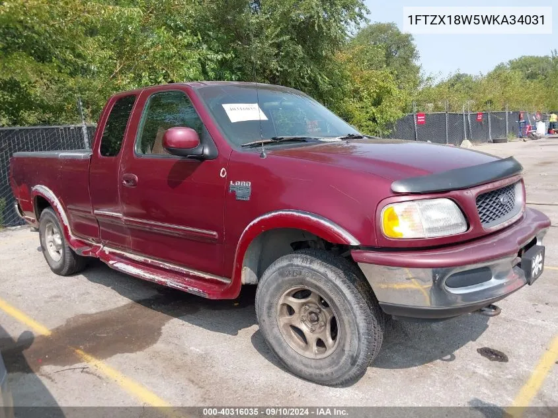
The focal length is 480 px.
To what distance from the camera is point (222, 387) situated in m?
3.10

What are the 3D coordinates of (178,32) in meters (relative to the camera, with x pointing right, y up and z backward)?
(-2.50, 4.41, -12.06)

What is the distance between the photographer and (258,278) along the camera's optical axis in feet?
11.4

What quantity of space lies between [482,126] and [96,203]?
27438mm

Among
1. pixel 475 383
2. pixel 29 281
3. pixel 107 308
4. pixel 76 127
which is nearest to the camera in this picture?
pixel 475 383

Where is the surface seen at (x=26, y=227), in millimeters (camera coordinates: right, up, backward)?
(-4522, -331, -8638)

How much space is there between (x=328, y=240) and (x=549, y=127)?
35.6 meters

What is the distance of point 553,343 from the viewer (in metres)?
3.56

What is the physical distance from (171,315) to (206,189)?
146cm

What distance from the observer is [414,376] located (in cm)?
318

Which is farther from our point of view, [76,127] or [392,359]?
[76,127]

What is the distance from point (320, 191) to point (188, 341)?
1.75m

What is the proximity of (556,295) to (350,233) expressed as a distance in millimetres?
2858

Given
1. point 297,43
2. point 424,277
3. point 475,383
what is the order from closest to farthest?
point 424,277 < point 475,383 < point 297,43

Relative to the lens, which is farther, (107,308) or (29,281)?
(29,281)

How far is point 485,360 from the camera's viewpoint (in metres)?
3.34

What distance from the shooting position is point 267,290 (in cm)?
314

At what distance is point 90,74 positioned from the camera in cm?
1032

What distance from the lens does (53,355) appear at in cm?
360

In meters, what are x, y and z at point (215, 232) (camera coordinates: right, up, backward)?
(-0.46, -0.17, -3.45)

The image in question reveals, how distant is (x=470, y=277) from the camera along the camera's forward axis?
2.65 meters

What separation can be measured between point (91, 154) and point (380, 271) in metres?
3.23
